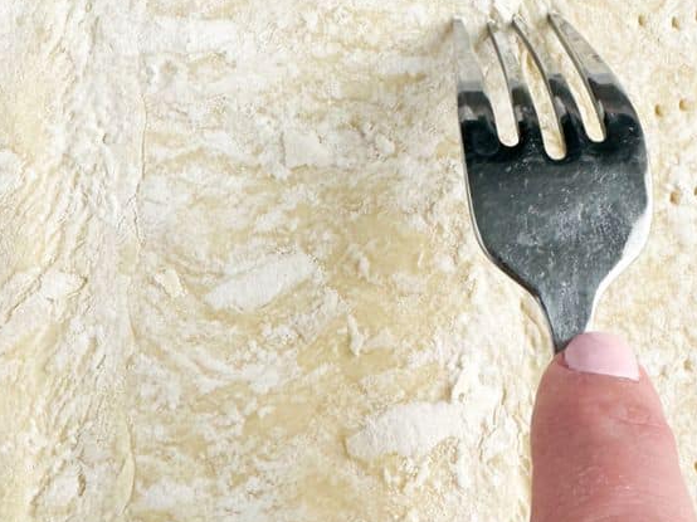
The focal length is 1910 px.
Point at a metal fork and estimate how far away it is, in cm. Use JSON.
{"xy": [544, 186], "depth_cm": 27.6}
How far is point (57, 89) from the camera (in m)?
0.303
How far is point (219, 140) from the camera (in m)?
0.301
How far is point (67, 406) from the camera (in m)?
0.295
